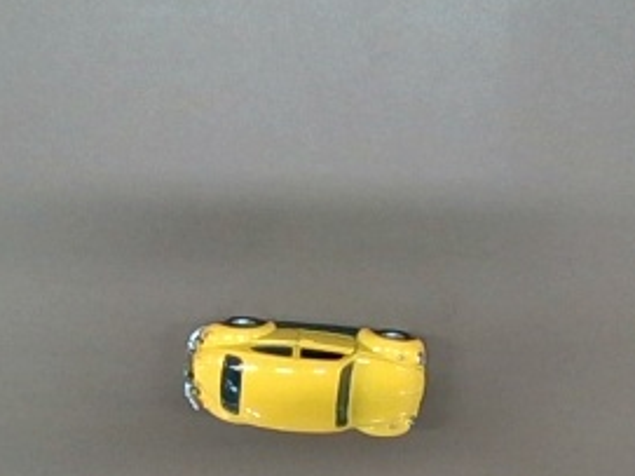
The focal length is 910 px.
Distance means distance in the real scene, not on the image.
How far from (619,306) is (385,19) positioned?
0.169 metres

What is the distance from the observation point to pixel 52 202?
1.355ft

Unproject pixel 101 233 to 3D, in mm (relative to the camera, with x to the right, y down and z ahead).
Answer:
(-97, -2, 415)

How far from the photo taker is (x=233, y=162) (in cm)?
40.9

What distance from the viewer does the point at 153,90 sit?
1.323ft

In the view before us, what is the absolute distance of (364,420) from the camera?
0.402 meters

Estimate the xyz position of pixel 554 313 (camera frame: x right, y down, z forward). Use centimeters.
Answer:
(11.1, 3.5, 42.0)

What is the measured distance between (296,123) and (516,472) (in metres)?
0.198

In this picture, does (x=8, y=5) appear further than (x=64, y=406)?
No

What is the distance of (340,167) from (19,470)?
0.213 m

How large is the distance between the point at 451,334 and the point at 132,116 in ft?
0.575

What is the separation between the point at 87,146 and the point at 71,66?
0.035 metres

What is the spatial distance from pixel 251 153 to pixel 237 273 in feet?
0.181

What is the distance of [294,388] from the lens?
388mm

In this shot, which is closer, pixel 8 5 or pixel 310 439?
pixel 8 5

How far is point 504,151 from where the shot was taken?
16.00 inches

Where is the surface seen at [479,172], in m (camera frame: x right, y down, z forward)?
(0.073, -0.029, 0.408)

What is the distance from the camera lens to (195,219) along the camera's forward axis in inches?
16.30

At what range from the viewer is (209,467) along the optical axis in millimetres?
436

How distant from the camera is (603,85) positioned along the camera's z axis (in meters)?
0.400

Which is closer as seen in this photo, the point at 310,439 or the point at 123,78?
the point at 123,78
